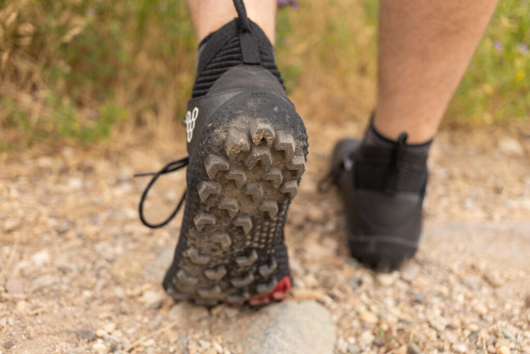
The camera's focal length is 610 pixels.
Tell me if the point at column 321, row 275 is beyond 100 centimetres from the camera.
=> No
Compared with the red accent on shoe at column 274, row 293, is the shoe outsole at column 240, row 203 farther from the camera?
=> No
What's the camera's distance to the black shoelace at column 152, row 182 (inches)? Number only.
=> 23.4
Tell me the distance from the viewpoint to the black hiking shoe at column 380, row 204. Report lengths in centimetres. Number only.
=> 68.2
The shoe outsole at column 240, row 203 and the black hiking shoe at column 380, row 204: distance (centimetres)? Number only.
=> 23.1
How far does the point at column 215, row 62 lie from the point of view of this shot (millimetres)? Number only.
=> 543
